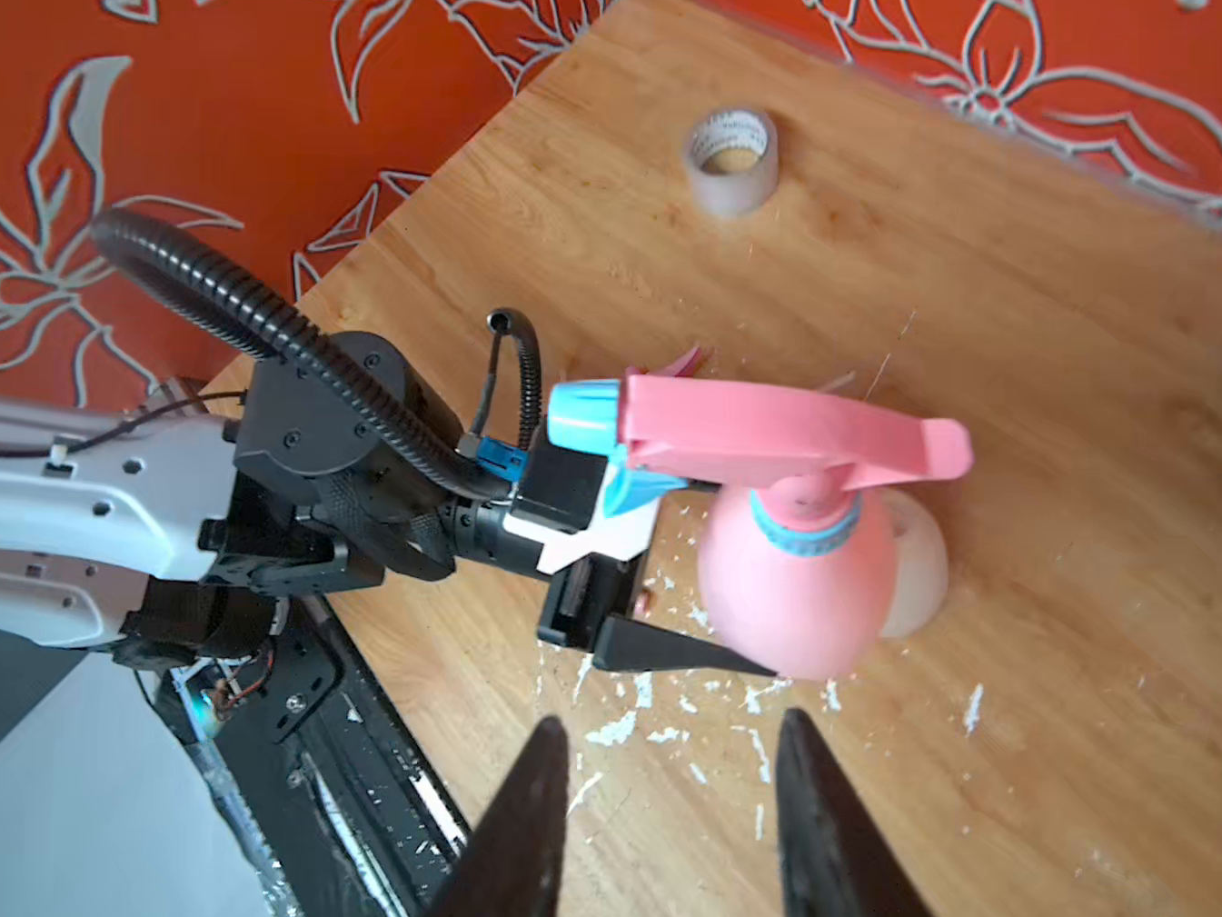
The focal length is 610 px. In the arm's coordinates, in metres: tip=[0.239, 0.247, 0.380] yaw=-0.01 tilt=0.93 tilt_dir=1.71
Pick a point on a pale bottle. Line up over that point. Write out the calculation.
Pale bottle: at (928, 567)
Spot straight below the gripper: (783, 724)
Error right in the image ≈ 0.092 m
Error up in the image ≈ 0.077 m
Image right, in the arm's axes = (cos(yaw), sin(yaw)) = (cos(-0.01), sin(-0.01)) = (1.000, -0.010)
Image up, in the arm's axes = (-sin(yaw), cos(yaw)) = (0.010, 1.000)
Move = error right · image right + error up · image up = 0.092 · (1.000, -0.010) + 0.077 · (0.010, 1.000) = (0.093, 0.076) m
Target = tip + move = (0.239, 0.247) + (0.093, 0.076) = (0.332, 0.323) m
Length of the move = √(0.093² + 0.076²) = 0.120 m
Already lined up (within 0.02 m)? 0.120 ≥ 0.02, so no
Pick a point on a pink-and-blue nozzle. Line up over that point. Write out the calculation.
Pink-and-blue nozzle: at (765, 433)
Spot straight below the gripper: (783, 724)
Error right in the image ≈ 0.015 m, after correcting for the viewing angle (in raw pixels, the point is left of the landing spot)
Error up in the image ≈ 0.058 m
Image right, in the arm's axes = (cos(yaw), sin(yaw)) = (cos(-0.01), sin(-0.01)) = (1.000, -0.010)
Image up, in the arm's axes = (-sin(yaw), cos(yaw)) = (0.010, 1.000)
Move = error right · image right + error up · image up = 0.015 · (1.000, -0.010) + 0.058 · (0.010, 1.000) = (0.016, 0.058) m
Target = tip + move = (0.239, 0.247) + (0.016, 0.058) = (0.255, 0.305) m
Length of the move = √(0.016² + 0.058²) = 0.060 m
Already lined up (within 0.02 m)? 0.060 ≥ 0.02, so no
